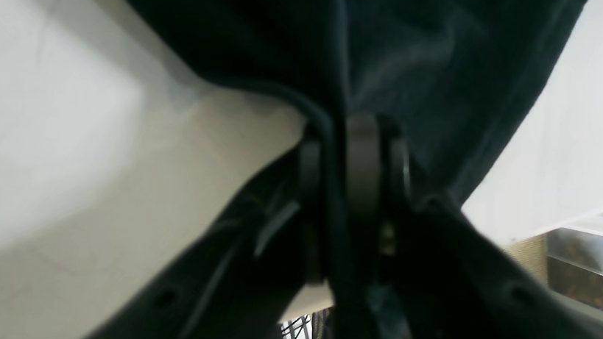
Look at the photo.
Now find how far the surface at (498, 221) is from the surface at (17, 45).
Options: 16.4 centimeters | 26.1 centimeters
16.4 centimeters
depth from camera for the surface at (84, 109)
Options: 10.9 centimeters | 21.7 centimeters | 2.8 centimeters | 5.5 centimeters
10.9 centimeters
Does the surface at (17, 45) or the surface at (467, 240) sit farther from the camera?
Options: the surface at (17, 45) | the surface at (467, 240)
the surface at (17, 45)
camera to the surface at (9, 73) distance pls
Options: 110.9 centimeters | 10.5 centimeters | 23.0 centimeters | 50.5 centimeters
10.5 centimeters
